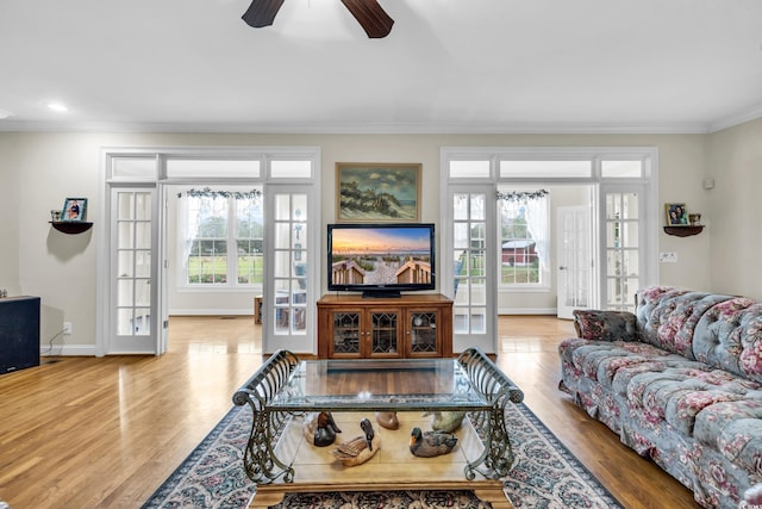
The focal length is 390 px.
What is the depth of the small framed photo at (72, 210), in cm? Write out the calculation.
Endpoints: (62, 209), (87, 209)
True span ≈ 27.0 cm
Span in pixels = 87 − 62 = 25 px
Distance = focal length × true span ÷ span in pixels = 390 × 27.0 ÷ 25 = 421.2 cm
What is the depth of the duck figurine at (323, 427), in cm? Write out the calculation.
Endpoints: (304, 430), (341, 430)
True span ≈ 18.8 cm
Span in pixels = 341 − 304 = 37 px
Distance = focal length × true span ÷ span in pixels = 390 × 18.8 ÷ 37 = 198.2 cm
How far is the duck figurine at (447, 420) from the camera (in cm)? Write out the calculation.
Endpoints: (423, 416), (465, 416)
True span ≈ 22.0 cm
Span in pixels = 465 − 423 = 42 px
Distance = focal length × true span ÷ span in pixels = 390 × 22.0 ÷ 42 = 204.3 cm
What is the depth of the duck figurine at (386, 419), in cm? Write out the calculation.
Endpoints: (376, 420), (399, 420)
True span ≈ 12.4 cm
Span in pixels = 399 − 376 = 23 px
Distance = focal length × true span ÷ span in pixels = 390 × 12.4 ÷ 23 = 210.3 cm
